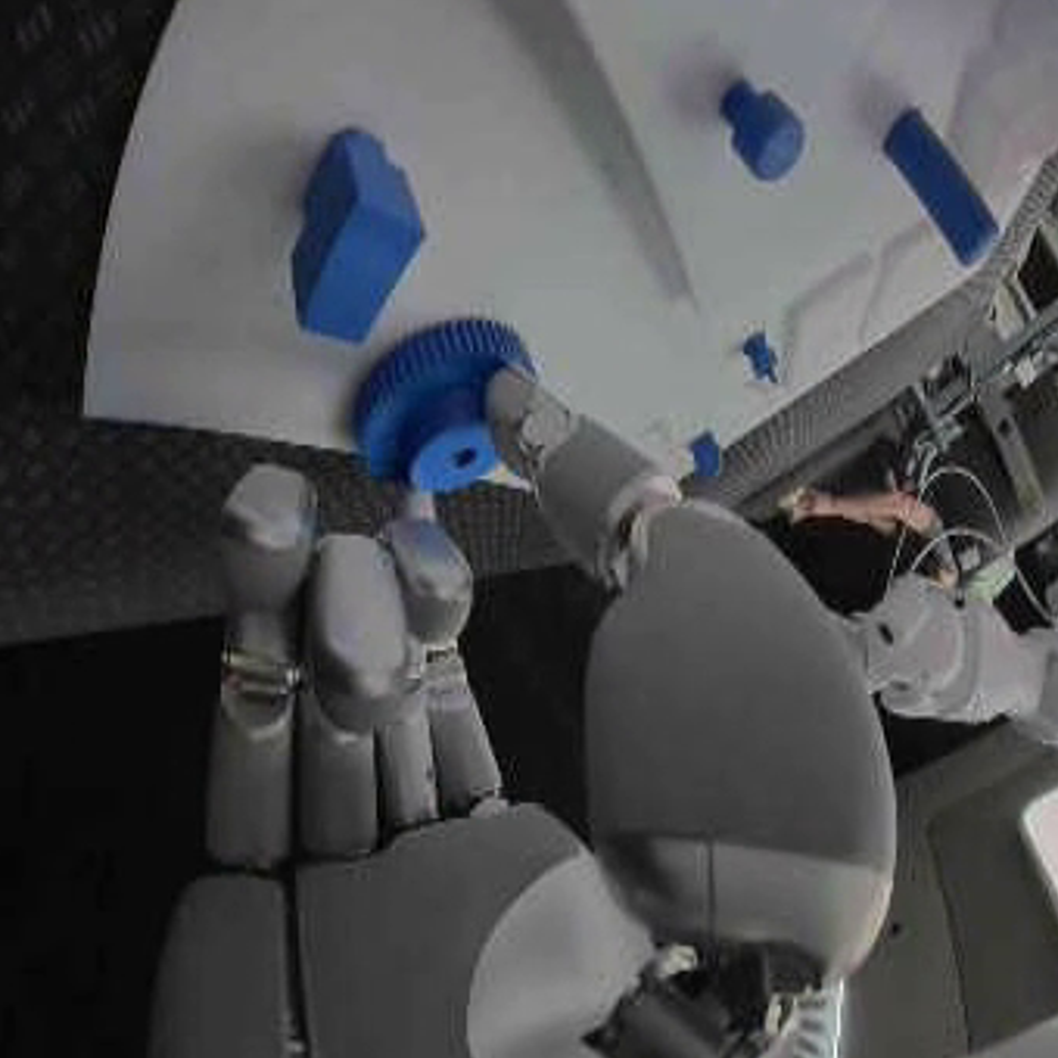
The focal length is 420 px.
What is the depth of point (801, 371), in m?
0.23
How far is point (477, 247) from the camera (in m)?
0.09
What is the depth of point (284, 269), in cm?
7.2
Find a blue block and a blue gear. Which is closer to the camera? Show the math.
Blue block: at (362, 225), depth: about 4.8 cm
Blue gear: at (418, 421), depth: about 11.7 cm
Compare the depths: 4.8 < 11.7
Closer to the camera: blue block
